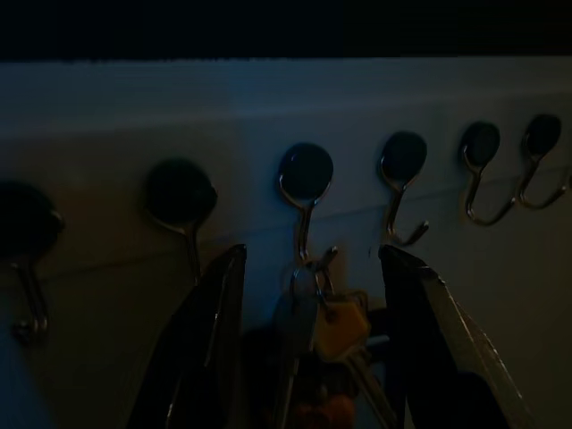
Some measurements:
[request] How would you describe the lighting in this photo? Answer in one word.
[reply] Dark
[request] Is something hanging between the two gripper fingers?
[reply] Yes, there is.
[request] Looking at this photo, is the hook at <307, 180> or the spot at <5, 130> farther from where the picture was taken?
[reply] The hook at <307, 180>.
[request] Please report the distance between the lens and the spot at <111, 260>. Round it.
[reply] Approx. 11 cm.
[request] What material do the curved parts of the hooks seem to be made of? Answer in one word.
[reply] Metal
[request] Depth of the keys at <327, 326> from the viewer? Round it.
[reply] Approx. 12 cm.
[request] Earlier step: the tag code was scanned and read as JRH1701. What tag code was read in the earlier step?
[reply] It was JRH1701.
